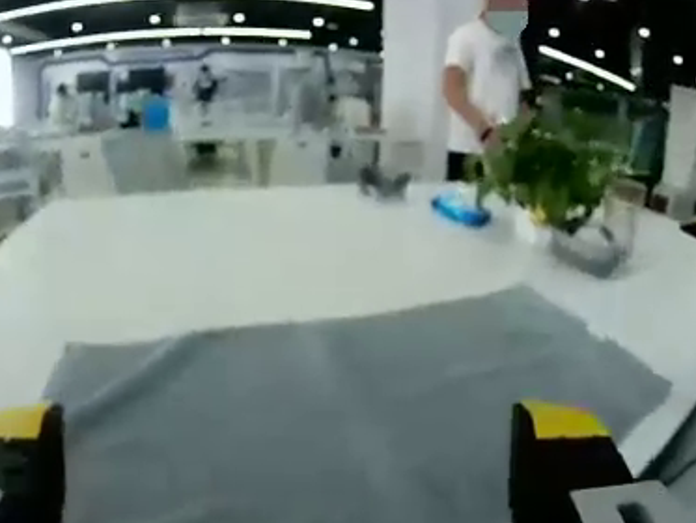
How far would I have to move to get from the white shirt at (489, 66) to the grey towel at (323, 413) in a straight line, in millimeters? 1781 mm
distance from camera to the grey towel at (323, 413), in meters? 0.371 m
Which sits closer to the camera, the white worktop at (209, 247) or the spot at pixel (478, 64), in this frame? The white worktop at (209, 247)
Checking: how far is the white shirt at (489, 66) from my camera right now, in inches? 64.0 in
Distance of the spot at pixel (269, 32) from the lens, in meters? 5.140 m
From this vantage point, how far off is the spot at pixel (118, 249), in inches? 27.3 in
